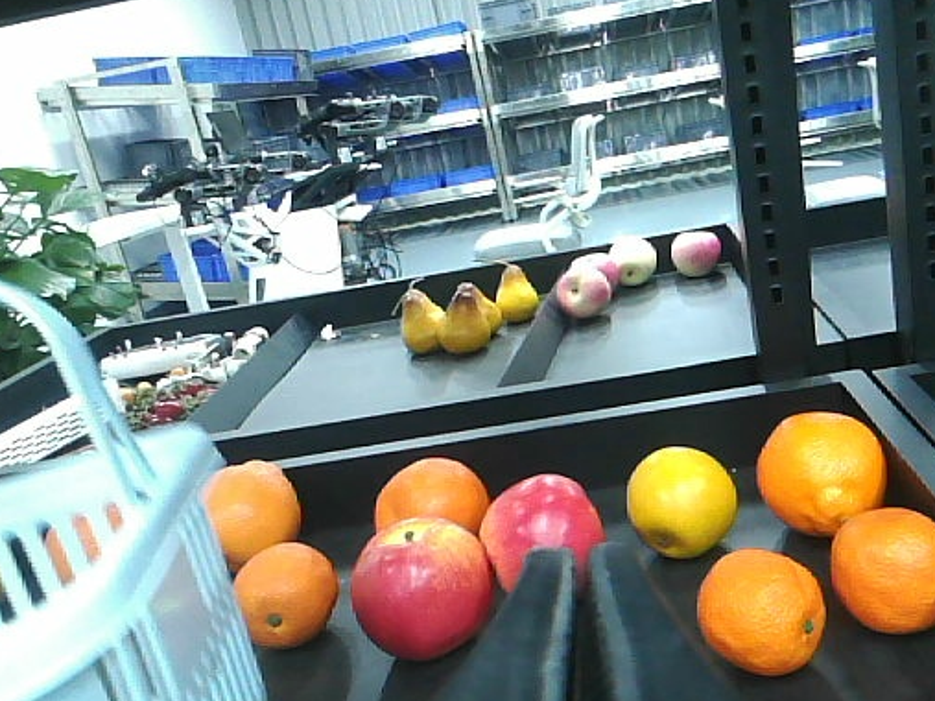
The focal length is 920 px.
- Which way to the basket at pixel <124, 696> from the tool tip, left or right? Return JSON.
- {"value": "left"}
- How far ahead along the tool axis is the basket at pixel <124, 696> from the TCP (centimetres)? Return JSON.
- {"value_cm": 16.7}
